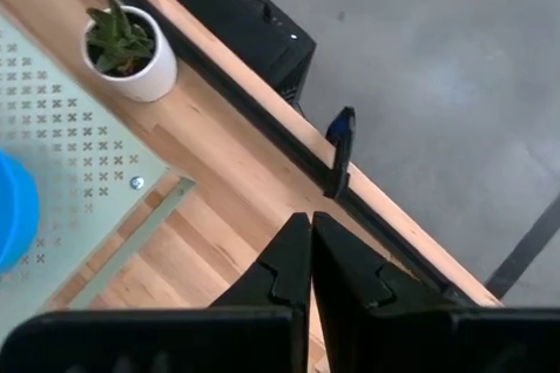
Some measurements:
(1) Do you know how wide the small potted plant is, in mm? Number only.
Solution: 72
